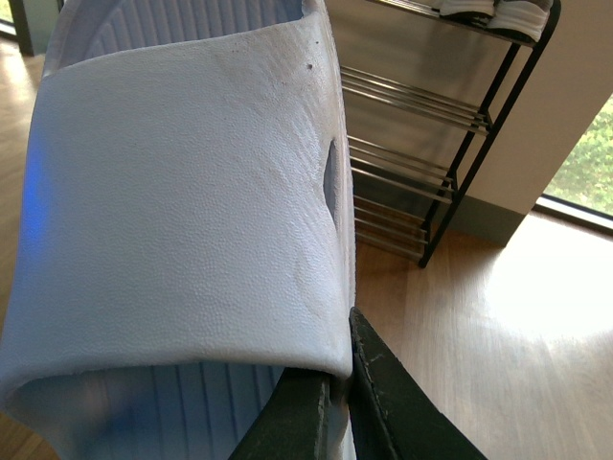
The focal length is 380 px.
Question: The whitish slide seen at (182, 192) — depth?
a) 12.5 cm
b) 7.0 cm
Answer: b) 7.0 cm

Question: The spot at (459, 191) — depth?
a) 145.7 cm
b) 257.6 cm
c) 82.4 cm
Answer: c) 82.4 cm

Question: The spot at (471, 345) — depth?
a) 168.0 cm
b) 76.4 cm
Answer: b) 76.4 cm

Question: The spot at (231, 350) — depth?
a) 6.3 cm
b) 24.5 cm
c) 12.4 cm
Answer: a) 6.3 cm

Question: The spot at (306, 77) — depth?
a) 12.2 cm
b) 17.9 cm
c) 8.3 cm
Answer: c) 8.3 cm

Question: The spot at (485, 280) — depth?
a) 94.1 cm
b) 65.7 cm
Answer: a) 94.1 cm

